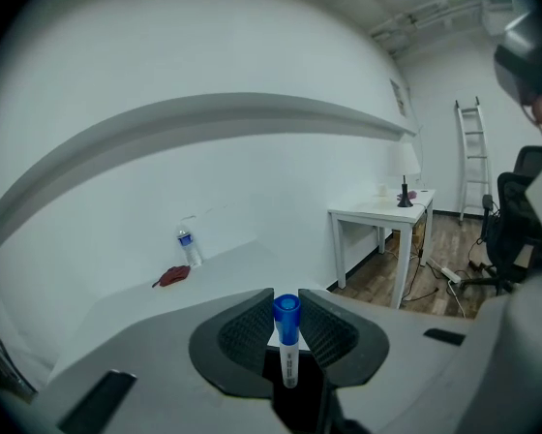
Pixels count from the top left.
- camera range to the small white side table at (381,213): 60 centimeters
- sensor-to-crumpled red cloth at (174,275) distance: 52 centimeters
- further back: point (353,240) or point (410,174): point (353,240)
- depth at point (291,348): 10 centimeters
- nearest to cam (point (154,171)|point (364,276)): point (154,171)
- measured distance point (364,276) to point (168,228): 145 centimeters
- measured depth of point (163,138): 50 centimeters
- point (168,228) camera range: 56 centimeters
